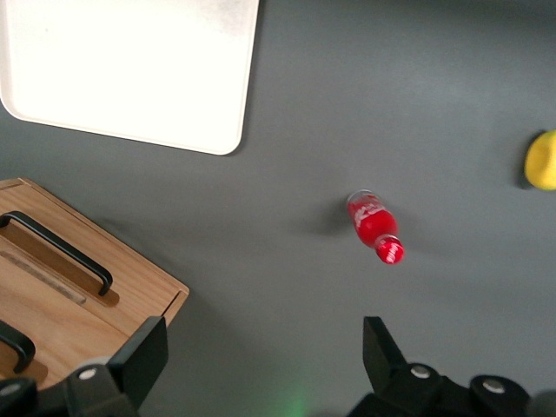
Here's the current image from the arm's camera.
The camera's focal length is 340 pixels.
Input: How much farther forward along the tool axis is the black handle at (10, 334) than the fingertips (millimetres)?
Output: 147
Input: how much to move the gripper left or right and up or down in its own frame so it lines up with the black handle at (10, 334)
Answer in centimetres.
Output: left: 24.7 and down: 8.5
